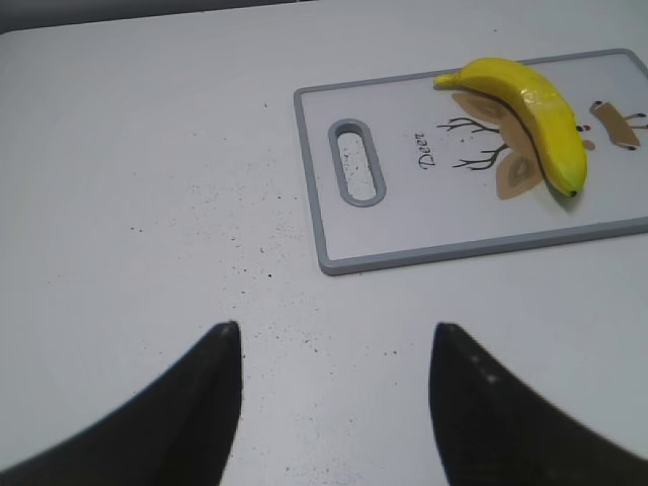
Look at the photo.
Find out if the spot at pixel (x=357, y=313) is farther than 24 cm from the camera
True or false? True
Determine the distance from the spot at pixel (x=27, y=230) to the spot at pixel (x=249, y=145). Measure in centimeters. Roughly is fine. 20
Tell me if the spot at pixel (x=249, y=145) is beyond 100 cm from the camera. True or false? False
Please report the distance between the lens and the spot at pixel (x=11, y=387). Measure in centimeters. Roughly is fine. 34
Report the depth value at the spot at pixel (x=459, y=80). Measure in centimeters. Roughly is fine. 49
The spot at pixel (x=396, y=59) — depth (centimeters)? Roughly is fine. 54
